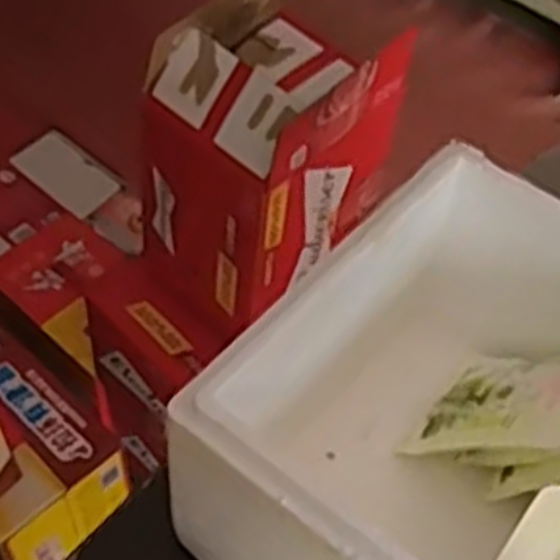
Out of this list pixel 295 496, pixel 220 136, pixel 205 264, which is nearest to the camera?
pixel 295 496

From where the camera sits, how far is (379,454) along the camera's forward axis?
27.24 inches

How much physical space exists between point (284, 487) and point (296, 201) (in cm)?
49.4

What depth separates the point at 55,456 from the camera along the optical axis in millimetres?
1050

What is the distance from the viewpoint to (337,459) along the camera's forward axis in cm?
68.9

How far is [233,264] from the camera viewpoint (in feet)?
3.319

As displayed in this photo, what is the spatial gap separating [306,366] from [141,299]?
55.2 cm

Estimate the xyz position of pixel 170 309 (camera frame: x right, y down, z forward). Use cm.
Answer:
(-12.5, 3.4, 112.3)

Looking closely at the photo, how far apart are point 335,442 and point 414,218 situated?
0.167 meters

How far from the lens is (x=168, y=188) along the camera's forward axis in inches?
40.39

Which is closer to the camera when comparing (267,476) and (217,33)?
(267,476)

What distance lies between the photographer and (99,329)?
4.041ft

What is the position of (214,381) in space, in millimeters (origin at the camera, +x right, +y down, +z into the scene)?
(-35, 55, 530)

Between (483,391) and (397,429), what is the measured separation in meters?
0.065

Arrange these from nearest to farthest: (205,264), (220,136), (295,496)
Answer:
(295,496) < (220,136) < (205,264)

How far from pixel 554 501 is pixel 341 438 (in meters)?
0.414

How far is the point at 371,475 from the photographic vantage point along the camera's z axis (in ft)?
2.258

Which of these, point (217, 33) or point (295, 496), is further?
point (217, 33)

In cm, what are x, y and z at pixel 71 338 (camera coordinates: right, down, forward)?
(-28.6, 8.0, 134.7)

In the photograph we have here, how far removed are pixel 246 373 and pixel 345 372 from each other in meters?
0.170

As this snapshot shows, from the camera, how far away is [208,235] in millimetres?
1026

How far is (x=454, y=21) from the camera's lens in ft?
6.594
